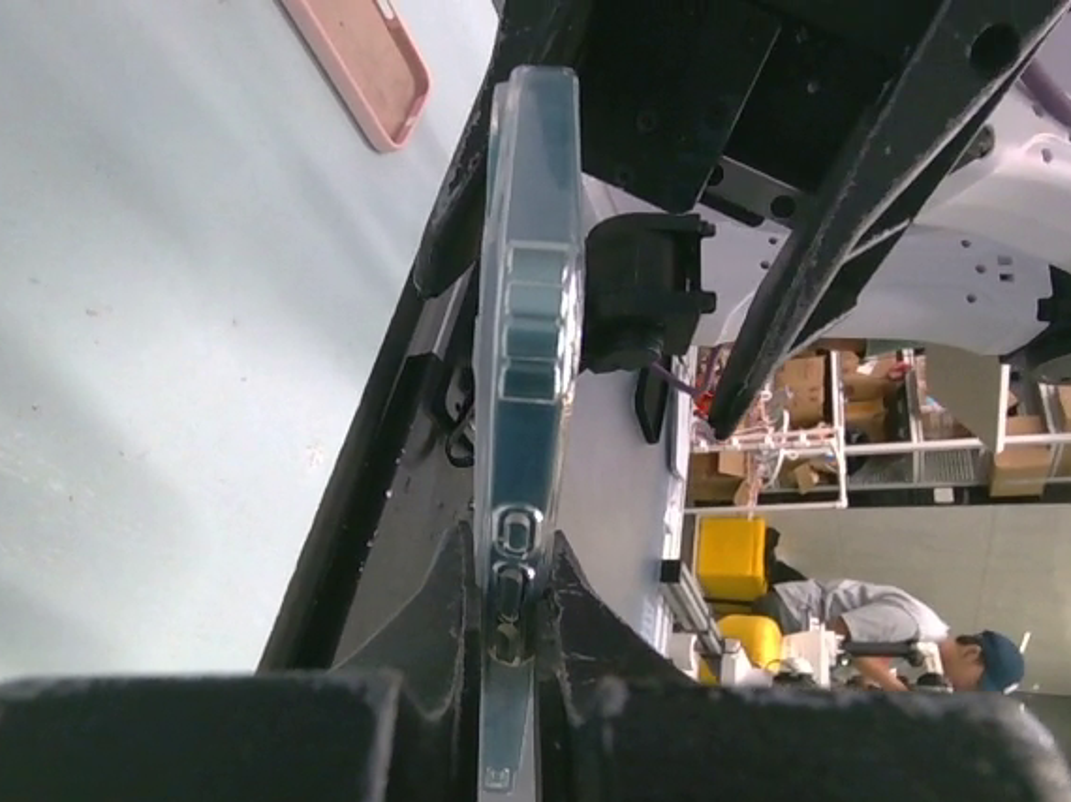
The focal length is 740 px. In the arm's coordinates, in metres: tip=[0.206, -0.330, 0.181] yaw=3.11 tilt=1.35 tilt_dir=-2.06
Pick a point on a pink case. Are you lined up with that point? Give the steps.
Pink case: pixel (359, 42)
Going straight down, the gripper lands at: (15, 562)
Gap right in the picture ≈ 0.140 m
Gap up in the picture ≈ 0.285 m
Picture right, in the arm's axes = (cos(yaw), sin(yaw)) = (cos(3.11), sin(3.11)) = (-1.000, 0.032)
Picture up, in the arm's axes = (-sin(yaw), cos(yaw)) = (-0.032, -1.000)
Move = gap right × picture right + gap up × picture up = 0.140 × (-1.000, 0.032) + 0.285 × (-0.032, -1.000) = (-0.149, -0.281) m
Target = tip + move = (0.206, -0.330) + (-0.149, -0.281) = (0.057, -0.611) m
Length of the move = √((-0.149)² + (-0.281)²) = 0.318 m
Lined up (within 0.02 m)? 0.318 ≥ 0.02, so no
